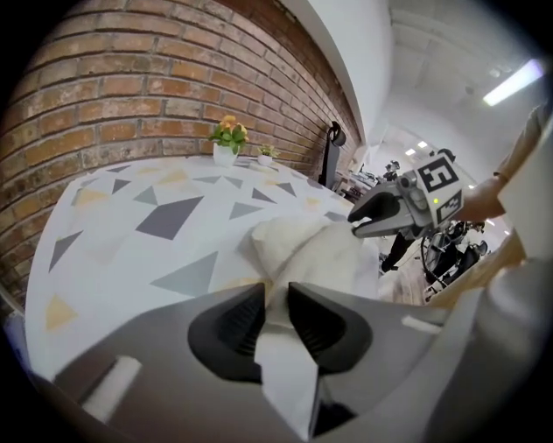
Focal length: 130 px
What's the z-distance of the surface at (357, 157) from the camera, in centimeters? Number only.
213.3
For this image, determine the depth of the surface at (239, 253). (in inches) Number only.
6.1
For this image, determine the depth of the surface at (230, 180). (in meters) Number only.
0.315
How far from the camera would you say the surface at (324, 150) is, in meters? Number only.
1.113
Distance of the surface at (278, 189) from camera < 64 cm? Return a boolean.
true
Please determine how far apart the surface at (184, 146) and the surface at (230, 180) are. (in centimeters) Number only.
23.3
